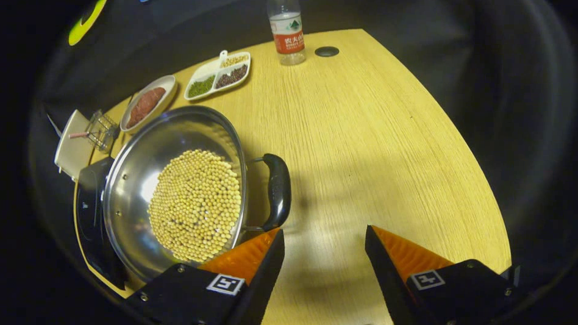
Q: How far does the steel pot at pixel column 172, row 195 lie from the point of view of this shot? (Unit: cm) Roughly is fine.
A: around 26cm
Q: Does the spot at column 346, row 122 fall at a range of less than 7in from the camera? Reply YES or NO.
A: NO
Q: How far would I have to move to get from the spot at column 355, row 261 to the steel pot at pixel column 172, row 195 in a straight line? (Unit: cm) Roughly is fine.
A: around 27cm
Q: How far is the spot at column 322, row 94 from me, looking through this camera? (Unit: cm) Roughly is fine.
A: around 30cm
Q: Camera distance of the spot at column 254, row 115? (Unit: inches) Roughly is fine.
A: around 12in
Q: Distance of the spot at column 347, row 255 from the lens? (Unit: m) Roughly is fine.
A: around 0.17m
